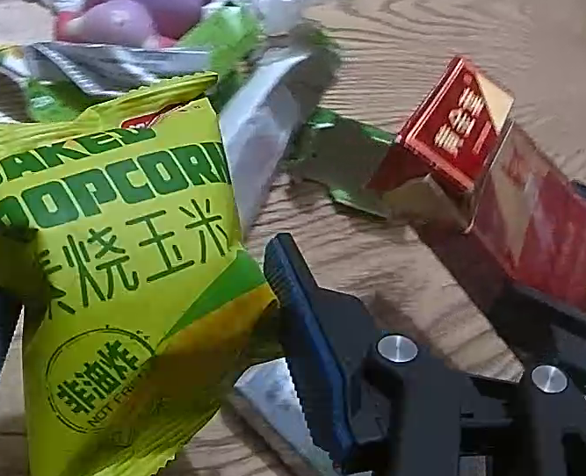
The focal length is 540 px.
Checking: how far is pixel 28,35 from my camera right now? 8 inches
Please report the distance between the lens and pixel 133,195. 4 inches
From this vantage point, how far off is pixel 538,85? 15 inches
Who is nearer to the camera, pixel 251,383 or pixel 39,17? Pixel 251,383
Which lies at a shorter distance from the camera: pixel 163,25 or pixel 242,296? Pixel 242,296
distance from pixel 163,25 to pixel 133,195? 5 inches
